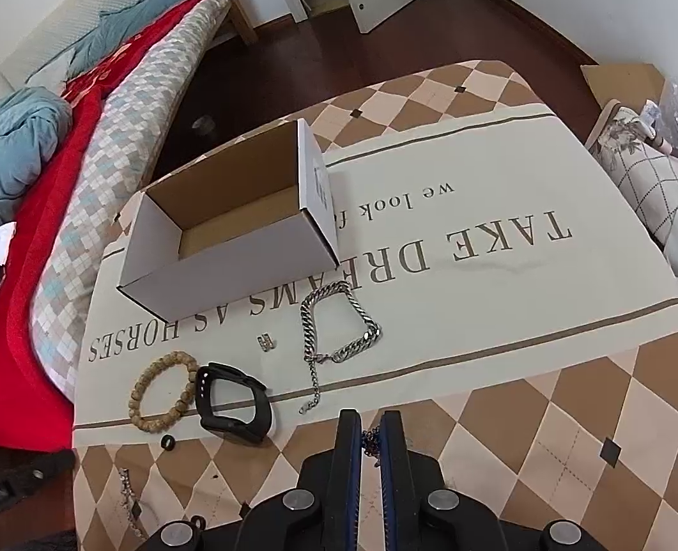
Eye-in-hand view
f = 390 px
pixel 282,77 depth estimate = 1552 mm.
the tablecloth seen at 499,282 vs the open cardboard box seen at 231,218 nearer camera = The tablecloth.
distance the tablecloth seen at 499,282 to the open cardboard box seen at 231,218 = 267 mm.
dist the clip seen at 264,341 to the cloth seen at 176,481 = 135 mm.
depth of the cloth seen at 176,481 = 261 mm.
farther from lens, pixel 282,478 or pixel 234,156 = Pixel 234,156.
